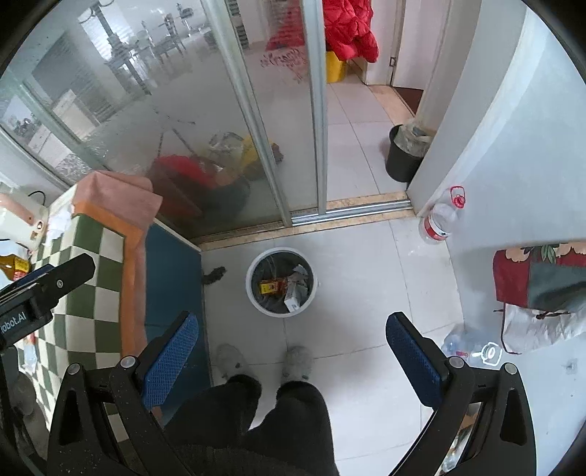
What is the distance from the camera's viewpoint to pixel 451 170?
2.241ft

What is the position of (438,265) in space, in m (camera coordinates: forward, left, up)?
(0.992, -0.753, -0.083)

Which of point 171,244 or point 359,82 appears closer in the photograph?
point 171,244

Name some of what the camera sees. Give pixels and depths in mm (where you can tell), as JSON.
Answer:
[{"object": "white round trash bin", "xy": [253, 293], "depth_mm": 797}, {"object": "white box", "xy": [292, 300], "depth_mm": 728}, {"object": "red bag", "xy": [530, 278]}, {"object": "black bucket", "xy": [404, 157], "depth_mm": 952}]

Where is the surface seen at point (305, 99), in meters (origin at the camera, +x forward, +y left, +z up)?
(0.491, -0.030, 0.387)

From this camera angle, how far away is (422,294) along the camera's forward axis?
956 millimetres

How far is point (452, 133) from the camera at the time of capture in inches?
23.46

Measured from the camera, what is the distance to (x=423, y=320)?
91.6 centimetres

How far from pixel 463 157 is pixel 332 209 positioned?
69.5cm

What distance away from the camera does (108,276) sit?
40.4 centimetres

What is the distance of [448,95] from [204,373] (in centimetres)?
165.7

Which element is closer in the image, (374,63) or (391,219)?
(391,219)

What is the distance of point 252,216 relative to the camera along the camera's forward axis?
1034mm

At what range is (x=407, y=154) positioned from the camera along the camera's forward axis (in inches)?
36.53

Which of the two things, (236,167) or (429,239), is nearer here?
(236,167)

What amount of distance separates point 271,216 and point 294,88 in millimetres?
670

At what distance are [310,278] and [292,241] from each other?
343 mm

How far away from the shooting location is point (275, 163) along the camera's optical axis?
0.68 meters
